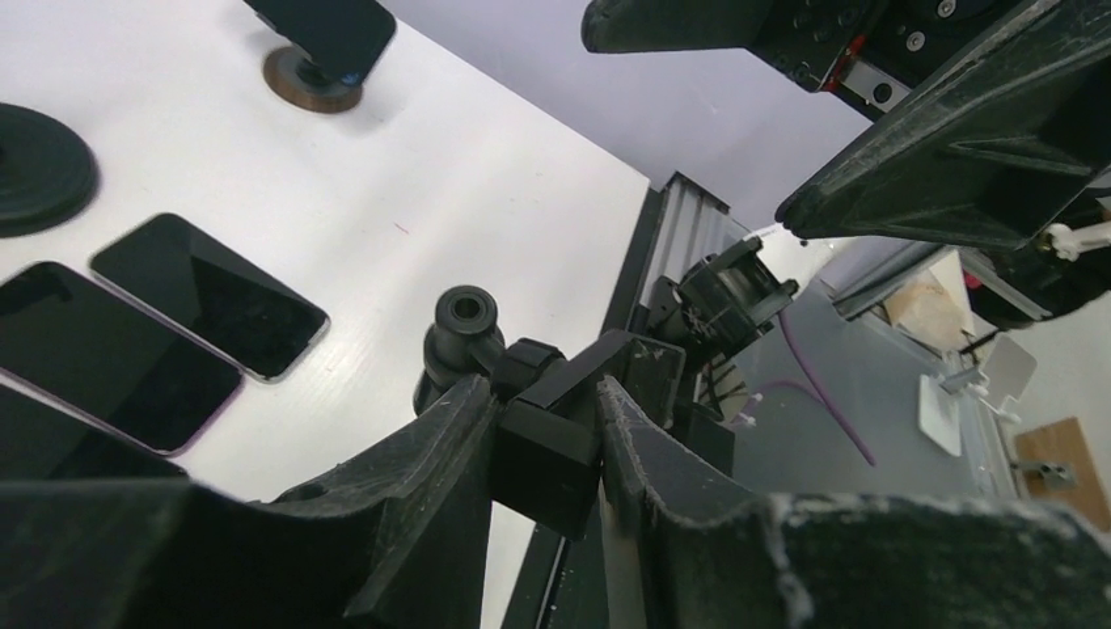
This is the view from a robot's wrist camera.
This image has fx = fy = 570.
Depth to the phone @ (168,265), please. approx. 15.5in
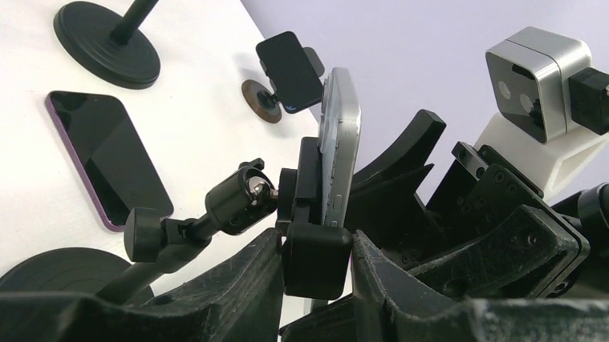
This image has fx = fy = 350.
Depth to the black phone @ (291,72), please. approx. 23.0in
